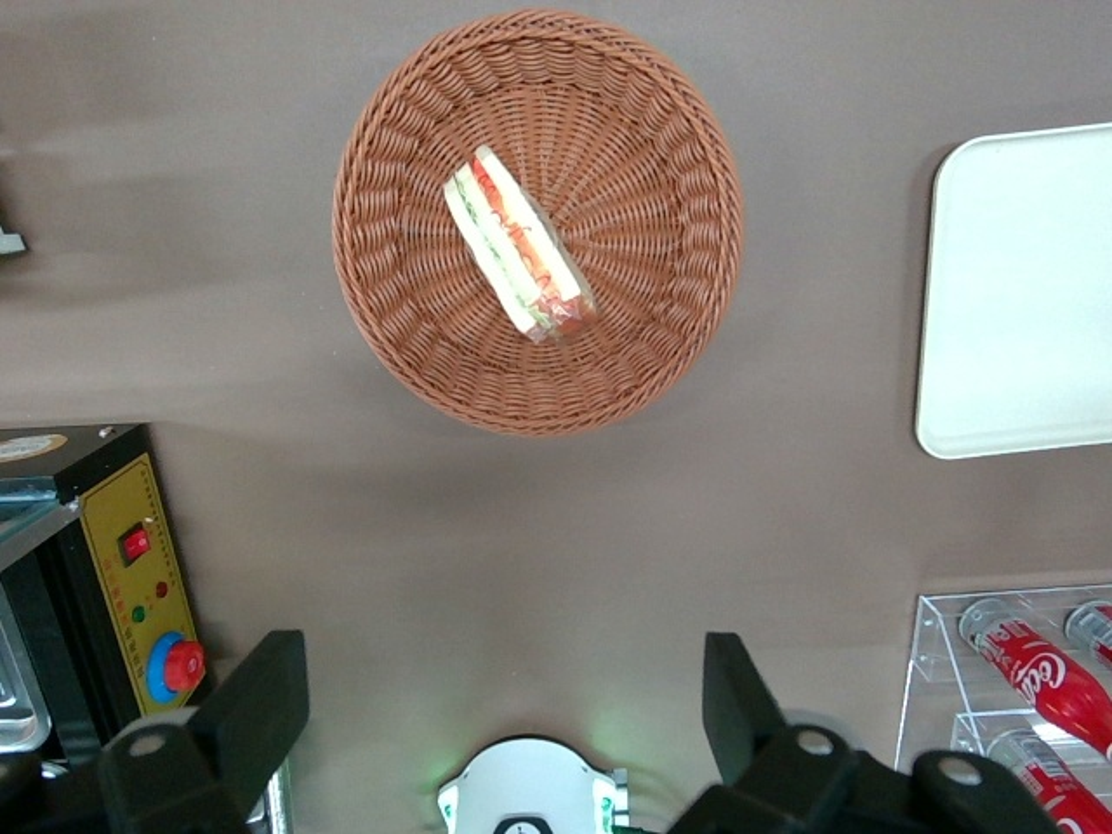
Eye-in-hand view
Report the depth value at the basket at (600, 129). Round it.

50 cm

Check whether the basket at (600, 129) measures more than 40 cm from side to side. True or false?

false

